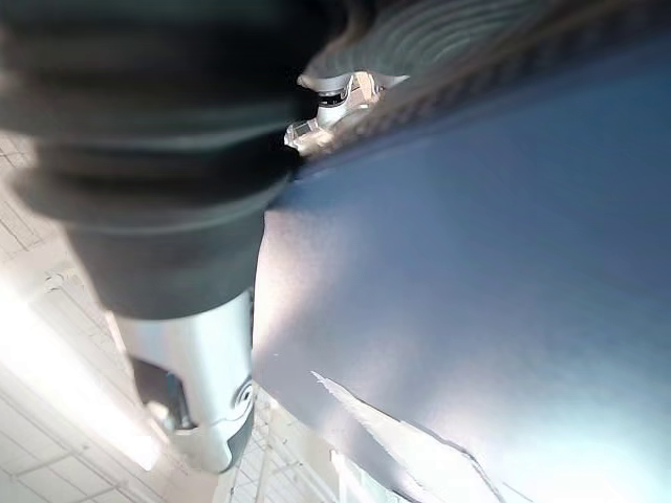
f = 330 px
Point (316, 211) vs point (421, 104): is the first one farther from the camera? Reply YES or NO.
YES
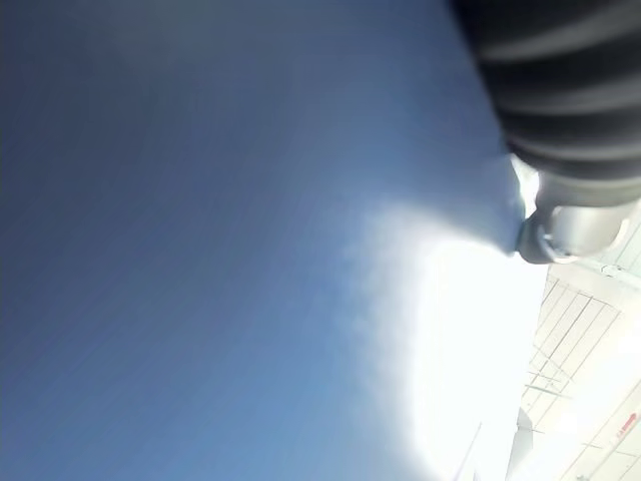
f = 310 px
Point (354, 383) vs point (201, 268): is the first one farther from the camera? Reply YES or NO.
YES
